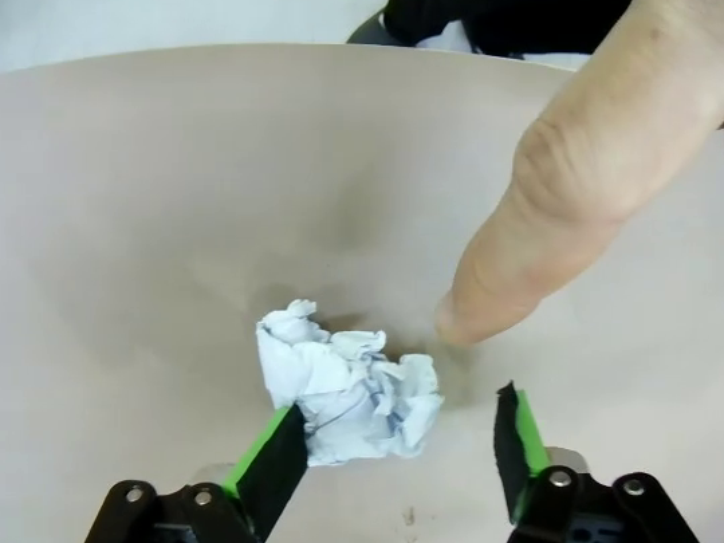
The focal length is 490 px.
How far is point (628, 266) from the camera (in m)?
0.17
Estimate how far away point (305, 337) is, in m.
0.14
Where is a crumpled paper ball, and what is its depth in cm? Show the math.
Location: (345, 389)
Edges: (267, 388), (435, 368)
Apparent size = sqrt((435 - 267)^2 + (388 - 368)^2) = 169 px
Actual size ≈ 5.3 cm
Distance = focal length * actual size / apparent size = 490 * 5.3 / 169 = 15.4 cm
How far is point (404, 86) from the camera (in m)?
0.14
